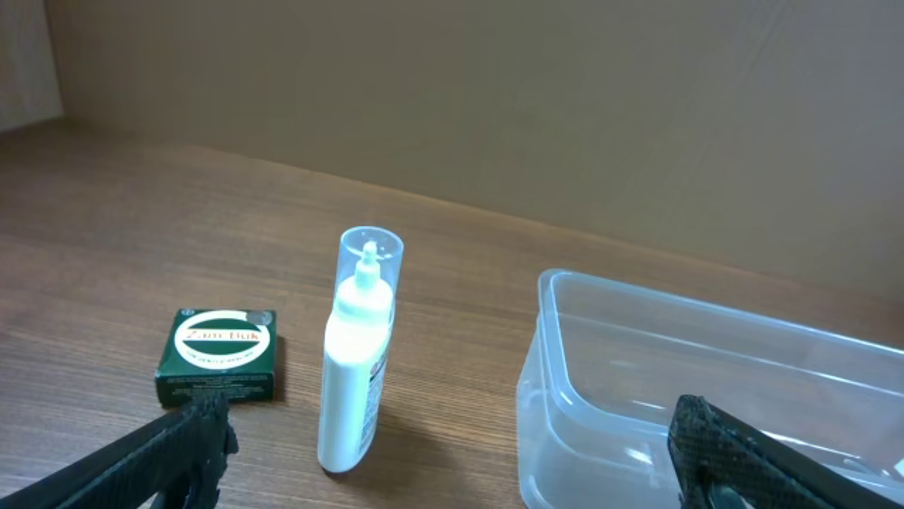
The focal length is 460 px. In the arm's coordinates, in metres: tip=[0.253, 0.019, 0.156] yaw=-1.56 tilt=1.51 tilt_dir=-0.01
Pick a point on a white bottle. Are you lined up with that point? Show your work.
White bottle: at (355, 359)
Spot straight below the gripper: below the picture
Gap right in the picture ≈ -0.028 m
Gap up in the picture ≈ 0.091 m
Picture right, in the arm's axes = (cos(yaw), sin(yaw)) = (cos(-1.56), sin(-1.56)) = (0.011, -1.000)
Picture up, in the arm's axes = (-sin(yaw), cos(yaw)) = (1.000, 0.011)
Move = gap right * picture right + gap up * picture up = -0.028 * (0.011, -1.000) + 0.091 * (1.000, 0.011) = (0.091, 0.029) m
Goal = tip + move = (0.253, 0.019) + (0.091, 0.029) = (0.344, 0.048) m
Length of the move = sqrt(0.091^2 + 0.029^2) = 0.096 m
Lined up (within 0.02 m)? 0.096 >= 0.02, so no
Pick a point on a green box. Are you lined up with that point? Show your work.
Green box: at (216, 358)
Spot straight below the gripper: below the picture
Gap right in the picture ≈ -0.114 m
Gap up in the picture ≈ 0.143 m
Picture right, in the arm's axes = (cos(yaw), sin(yaw)) = (cos(-1.56), sin(-1.56)) = (0.011, -1.000)
Picture up, in the arm's axes = (-sin(yaw), cos(yaw)) = (1.000, 0.011)
Move = gap right * picture right + gap up * picture up = -0.114 * (0.011, -1.000) + 0.143 * (1.000, 0.011) = (0.142, 0.116) m
Goal = tip + move = (0.253, 0.019) + (0.142, 0.116) = (0.395, 0.135) m
Length of the move = sqrt(0.142^2 + 0.116^2) = 0.183 m
Lined up (within 0.02 m)? 0.183 >= 0.02, so no
